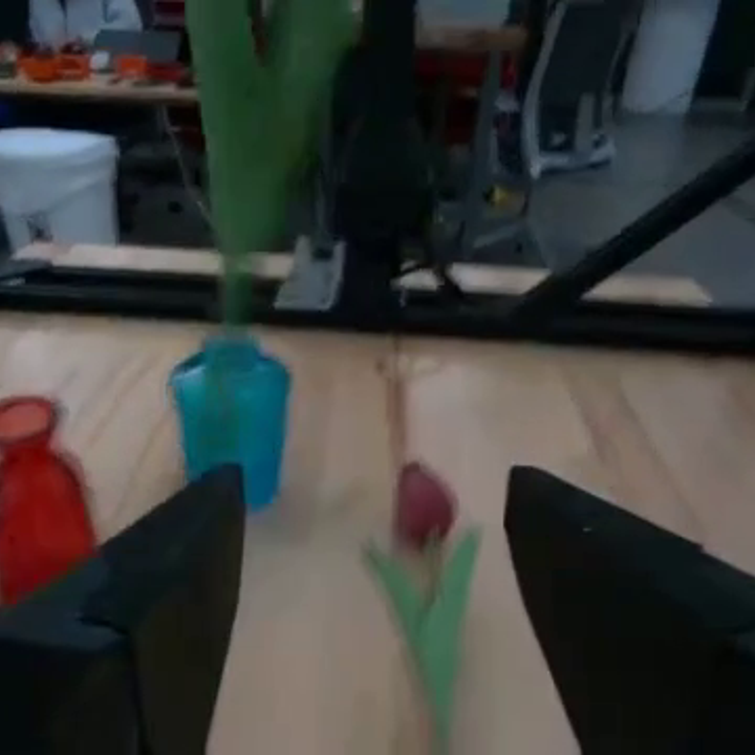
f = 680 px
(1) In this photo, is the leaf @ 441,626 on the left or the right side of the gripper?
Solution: Right.
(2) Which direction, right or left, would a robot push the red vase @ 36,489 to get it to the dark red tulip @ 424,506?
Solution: Right.
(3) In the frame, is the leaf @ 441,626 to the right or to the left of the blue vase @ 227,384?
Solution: Right.
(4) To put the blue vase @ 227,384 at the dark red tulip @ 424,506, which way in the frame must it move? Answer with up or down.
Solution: Down.
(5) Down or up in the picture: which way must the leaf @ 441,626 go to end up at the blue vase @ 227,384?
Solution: Up.
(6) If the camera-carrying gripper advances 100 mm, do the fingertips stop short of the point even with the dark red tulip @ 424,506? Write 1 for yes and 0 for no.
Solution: 1
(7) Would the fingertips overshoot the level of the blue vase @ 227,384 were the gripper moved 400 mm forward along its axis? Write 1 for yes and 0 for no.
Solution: 1
